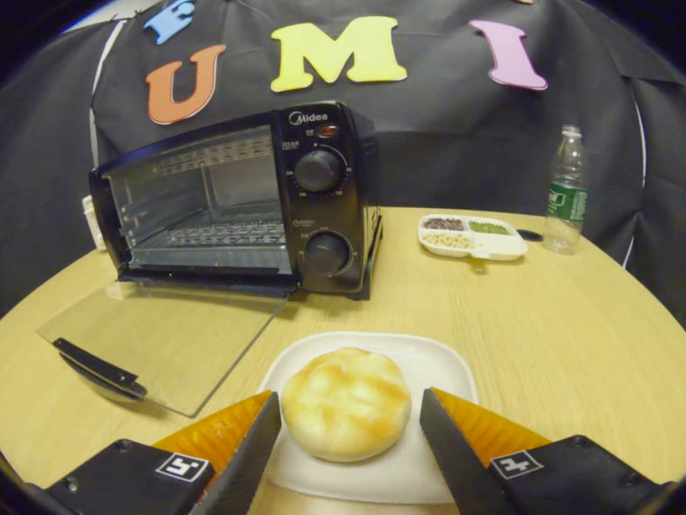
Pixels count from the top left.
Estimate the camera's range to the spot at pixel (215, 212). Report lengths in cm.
about 48.2 cm
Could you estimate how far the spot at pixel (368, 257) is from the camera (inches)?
about 11.1 in
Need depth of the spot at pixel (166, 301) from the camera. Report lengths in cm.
about 31.3 cm
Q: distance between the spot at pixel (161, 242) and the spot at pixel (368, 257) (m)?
about 0.297 m
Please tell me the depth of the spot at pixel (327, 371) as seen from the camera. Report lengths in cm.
about 13.6 cm
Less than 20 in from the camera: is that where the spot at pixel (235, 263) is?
yes
